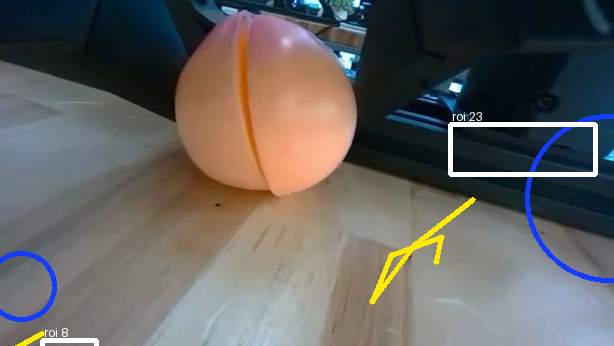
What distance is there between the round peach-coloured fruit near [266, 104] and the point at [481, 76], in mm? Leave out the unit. 96
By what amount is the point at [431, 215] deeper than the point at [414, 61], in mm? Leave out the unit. 45
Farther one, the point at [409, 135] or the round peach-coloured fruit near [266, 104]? point at [409, 135]
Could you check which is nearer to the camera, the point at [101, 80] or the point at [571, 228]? point at [101, 80]
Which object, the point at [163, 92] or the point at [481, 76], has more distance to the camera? point at [481, 76]
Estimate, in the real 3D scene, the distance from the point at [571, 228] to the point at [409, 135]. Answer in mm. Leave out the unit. 68
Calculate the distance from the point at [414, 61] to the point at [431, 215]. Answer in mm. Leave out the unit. 62
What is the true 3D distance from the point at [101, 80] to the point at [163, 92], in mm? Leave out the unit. 15
